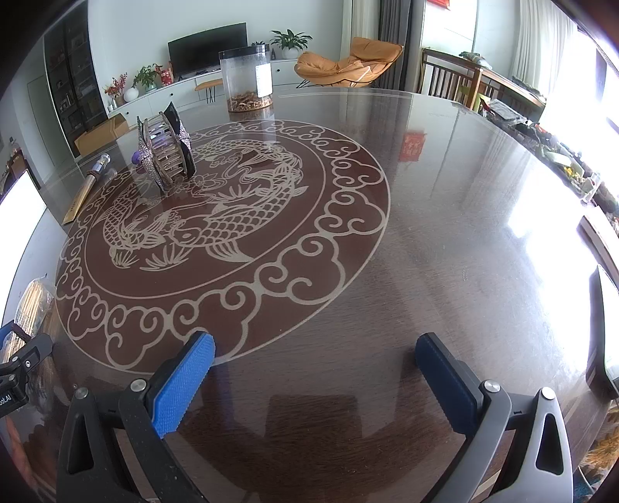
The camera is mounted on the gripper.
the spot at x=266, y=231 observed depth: 162 millimetres
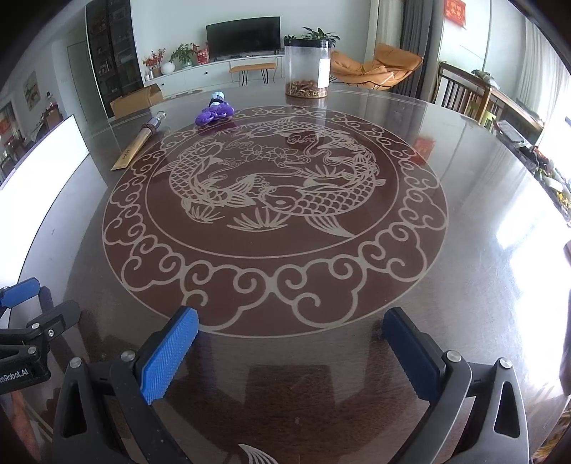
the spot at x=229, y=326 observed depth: 113 millimetres
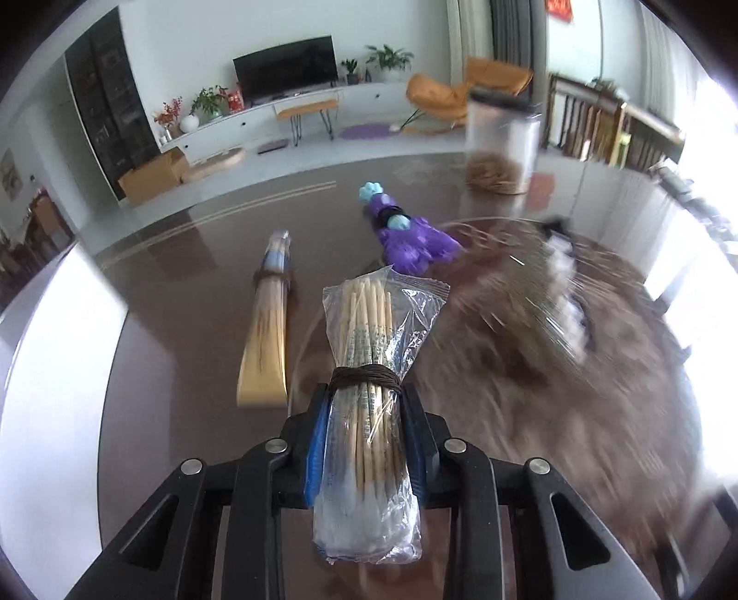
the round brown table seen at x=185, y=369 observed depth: 184 millimetres
